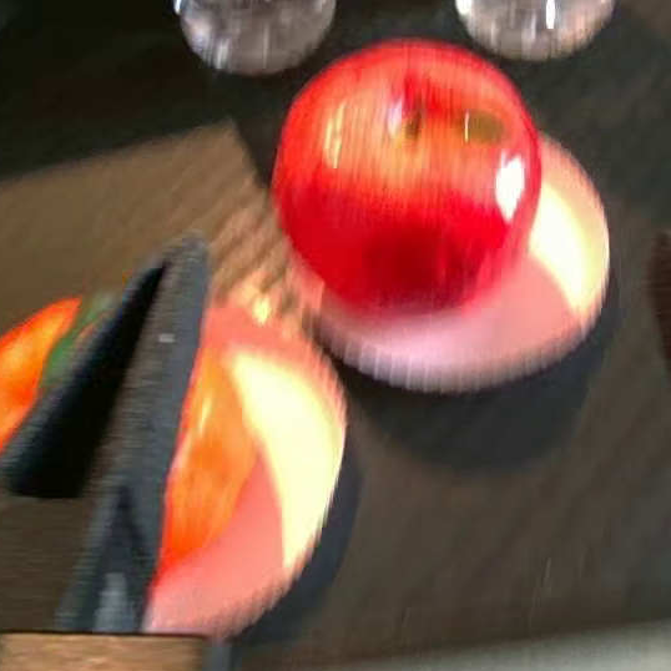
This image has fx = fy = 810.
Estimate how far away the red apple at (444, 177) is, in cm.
23.8
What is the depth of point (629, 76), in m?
0.322
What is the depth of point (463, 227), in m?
0.220
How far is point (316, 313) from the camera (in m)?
0.277
